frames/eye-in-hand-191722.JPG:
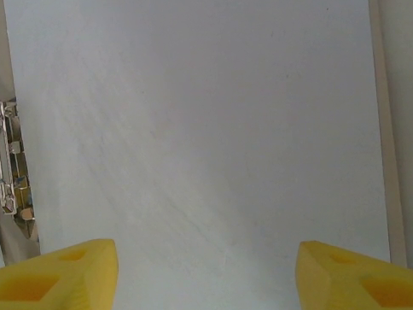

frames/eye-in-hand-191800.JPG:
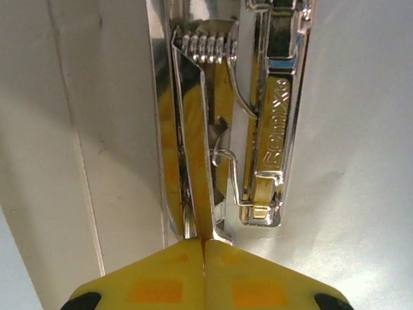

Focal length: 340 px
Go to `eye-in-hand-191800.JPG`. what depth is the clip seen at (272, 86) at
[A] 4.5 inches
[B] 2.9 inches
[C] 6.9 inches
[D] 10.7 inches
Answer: B
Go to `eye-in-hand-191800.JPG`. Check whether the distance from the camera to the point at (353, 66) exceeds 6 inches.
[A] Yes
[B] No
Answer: B
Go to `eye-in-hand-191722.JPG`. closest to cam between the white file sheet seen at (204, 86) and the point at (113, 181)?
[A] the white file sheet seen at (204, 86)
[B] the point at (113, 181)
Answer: A
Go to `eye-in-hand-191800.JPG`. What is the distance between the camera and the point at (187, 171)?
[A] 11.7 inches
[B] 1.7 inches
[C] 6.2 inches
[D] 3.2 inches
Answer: D
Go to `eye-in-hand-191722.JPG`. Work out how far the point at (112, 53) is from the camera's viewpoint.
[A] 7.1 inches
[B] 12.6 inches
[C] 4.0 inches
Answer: A
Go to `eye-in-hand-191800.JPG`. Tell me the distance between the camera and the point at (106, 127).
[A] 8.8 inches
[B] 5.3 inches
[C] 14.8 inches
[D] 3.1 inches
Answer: D
